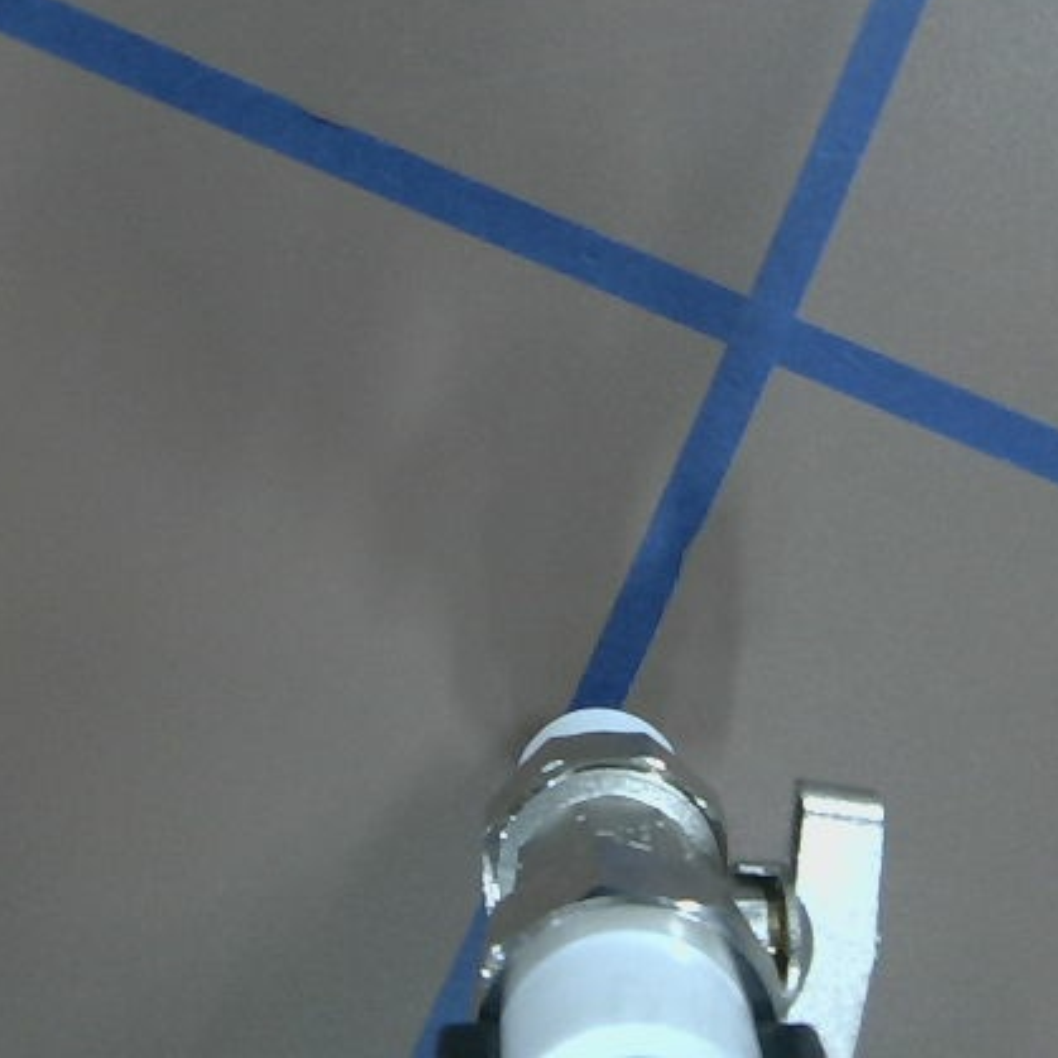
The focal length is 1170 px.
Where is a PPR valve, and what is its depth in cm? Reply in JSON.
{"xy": [632, 945], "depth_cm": 14.3}
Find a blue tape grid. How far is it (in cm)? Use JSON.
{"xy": [761, 326], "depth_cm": 23.3}
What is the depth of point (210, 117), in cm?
22.8
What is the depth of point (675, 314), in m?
0.233
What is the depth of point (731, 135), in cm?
22.9
